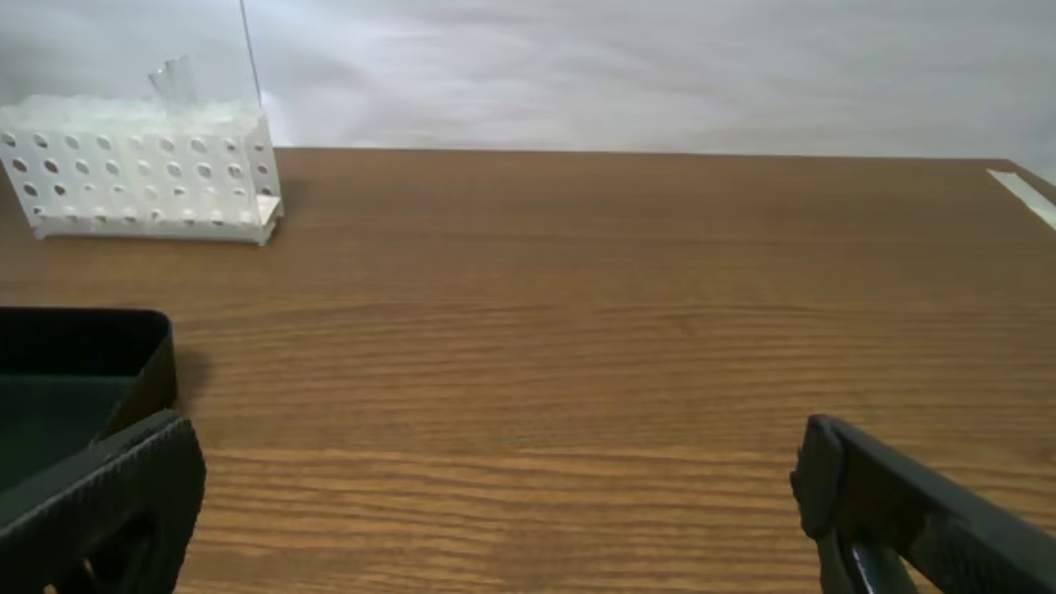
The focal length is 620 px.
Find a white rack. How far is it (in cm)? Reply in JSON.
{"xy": [127, 169], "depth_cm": 44.2}
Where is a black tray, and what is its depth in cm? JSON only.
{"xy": [76, 366], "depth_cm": 33.9}
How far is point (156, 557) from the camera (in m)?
0.09
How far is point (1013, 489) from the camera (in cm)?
30.3
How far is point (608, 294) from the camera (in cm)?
43.4
